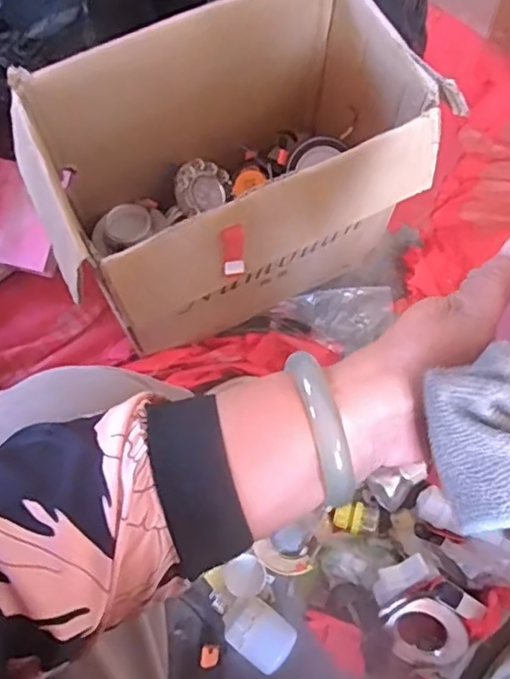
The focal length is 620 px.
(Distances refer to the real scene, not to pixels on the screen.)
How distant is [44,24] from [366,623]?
0.806 metres

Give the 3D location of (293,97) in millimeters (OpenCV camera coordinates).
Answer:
(50, -313, 800)

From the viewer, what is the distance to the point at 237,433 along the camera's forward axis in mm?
269

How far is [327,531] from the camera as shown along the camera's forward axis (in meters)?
0.734

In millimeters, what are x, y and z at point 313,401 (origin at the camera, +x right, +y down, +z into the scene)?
(27, 28, 277)

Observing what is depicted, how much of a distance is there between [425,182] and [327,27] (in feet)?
0.725

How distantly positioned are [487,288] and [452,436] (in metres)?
0.086

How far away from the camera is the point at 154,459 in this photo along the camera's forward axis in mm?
271

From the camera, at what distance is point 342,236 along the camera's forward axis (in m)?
0.733

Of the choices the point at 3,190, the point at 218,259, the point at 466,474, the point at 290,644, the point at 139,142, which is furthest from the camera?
the point at 3,190

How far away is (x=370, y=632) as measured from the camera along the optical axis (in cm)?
72.1

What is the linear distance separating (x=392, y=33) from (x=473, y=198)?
0.366 metres

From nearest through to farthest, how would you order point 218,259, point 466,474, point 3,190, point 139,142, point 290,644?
point 466,474
point 218,259
point 290,644
point 139,142
point 3,190

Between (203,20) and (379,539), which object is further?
(379,539)

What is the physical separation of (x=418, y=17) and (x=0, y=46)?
578 millimetres

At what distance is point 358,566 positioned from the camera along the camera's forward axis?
720 millimetres

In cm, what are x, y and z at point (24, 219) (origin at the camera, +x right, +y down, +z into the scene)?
(-30.4, -15.8, 82.4)

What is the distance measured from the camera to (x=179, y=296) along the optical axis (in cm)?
60.1

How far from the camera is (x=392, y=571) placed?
2.281 ft

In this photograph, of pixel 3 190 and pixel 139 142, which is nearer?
pixel 139 142

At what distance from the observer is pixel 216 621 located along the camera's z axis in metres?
0.737

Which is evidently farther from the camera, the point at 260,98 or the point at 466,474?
the point at 260,98

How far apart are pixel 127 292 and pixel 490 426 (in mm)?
394
